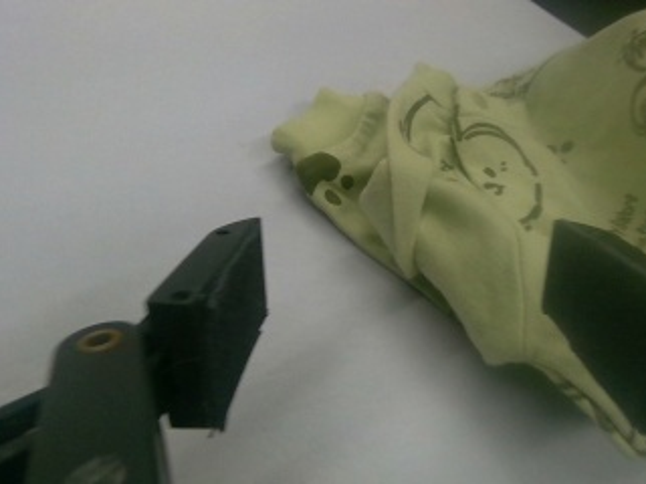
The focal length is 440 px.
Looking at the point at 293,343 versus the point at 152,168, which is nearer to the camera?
the point at 293,343

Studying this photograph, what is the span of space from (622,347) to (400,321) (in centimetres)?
8.8

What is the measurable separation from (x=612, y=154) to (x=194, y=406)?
198 millimetres

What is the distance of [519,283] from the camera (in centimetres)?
12.3

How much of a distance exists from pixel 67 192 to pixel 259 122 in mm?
85

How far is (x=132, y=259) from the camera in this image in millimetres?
151

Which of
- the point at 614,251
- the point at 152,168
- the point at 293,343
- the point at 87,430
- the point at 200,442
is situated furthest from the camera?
the point at 152,168

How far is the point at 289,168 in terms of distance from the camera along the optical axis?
19.4 centimetres

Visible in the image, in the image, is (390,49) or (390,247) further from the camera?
(390,49)

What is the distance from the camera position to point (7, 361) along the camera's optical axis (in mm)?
124

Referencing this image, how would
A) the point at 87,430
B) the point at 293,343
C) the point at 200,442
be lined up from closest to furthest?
the point at 87,430 < the point at 200,442 < the point at 293,343

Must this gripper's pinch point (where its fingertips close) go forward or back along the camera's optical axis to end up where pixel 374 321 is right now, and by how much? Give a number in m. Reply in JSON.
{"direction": "forward", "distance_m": 0.042}

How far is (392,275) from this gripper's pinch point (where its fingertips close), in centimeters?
5.8

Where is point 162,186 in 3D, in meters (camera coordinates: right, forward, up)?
(-0.061, 0.173, 0.021)

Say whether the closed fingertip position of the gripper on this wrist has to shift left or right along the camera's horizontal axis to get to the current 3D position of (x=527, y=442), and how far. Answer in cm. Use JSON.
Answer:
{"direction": "right", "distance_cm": 4.8}

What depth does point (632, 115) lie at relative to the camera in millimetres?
177

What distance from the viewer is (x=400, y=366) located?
14.5cm

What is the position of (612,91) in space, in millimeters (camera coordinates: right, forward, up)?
(130, 184, 68)

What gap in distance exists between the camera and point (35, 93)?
0.187 meters

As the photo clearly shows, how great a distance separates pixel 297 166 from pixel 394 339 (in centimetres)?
8.3

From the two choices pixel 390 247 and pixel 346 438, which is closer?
pixel 346 438

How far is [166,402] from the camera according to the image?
70mm

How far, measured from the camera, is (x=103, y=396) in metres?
0.057

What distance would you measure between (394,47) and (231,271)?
24.9 cm

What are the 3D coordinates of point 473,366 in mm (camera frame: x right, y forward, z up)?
(54, 153, -44)

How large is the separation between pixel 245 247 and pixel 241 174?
104 millimetres

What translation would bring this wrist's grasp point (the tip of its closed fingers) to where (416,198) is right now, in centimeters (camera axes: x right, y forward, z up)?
(1.1, 2.6, 2.1)
